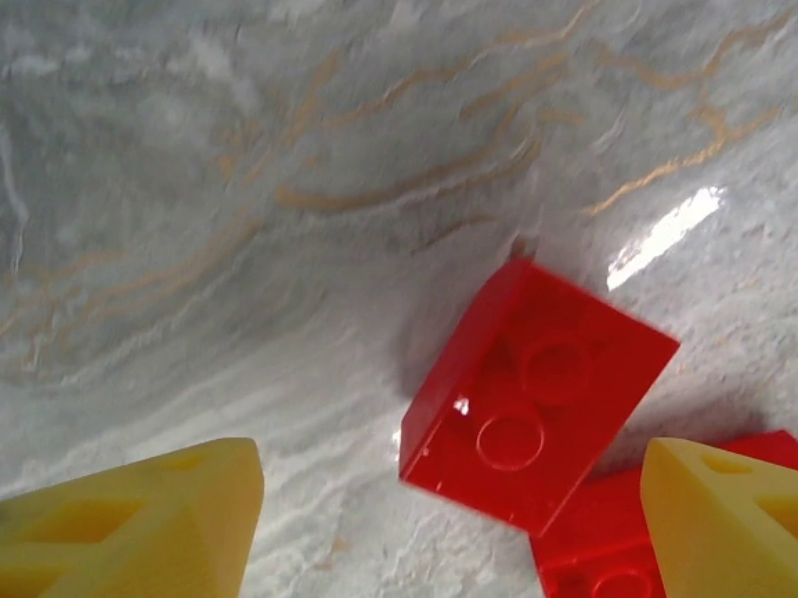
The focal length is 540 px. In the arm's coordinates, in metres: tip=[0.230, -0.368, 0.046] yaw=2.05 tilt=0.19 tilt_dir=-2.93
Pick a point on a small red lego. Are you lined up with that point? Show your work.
Small red lego: at (542, 370)
Going straight down, the gripper lands at: (449, 446)
Error right in the image ≈ 0.017 m
Error up in the image ≈ 0.015 m
Image right, in the arm's axes = (cos(yaw), sin(yaw)) = (cos(2.05), sin(2.05)) = (-0.461, 0.887)
Image up, in the arm's axes = (-sin(yaw), cos(yaw)) = (-0.887, -0.461)
Move = error right × image right + error up × image up = 0.017 × (-0.461, 0.887) + 0.015 × (-0.887, -0.461) = (-0.021, 0.008) m
New position = tip + move = (0.230, -0.368) + (-0.021, 0.008) = (0.209, -0.360) m
Length of the move = √((-0.021)² + 0.008²) = 0.022 m
Lined up (within 0.02 m)? 0.022 ≥ 0.02, so no
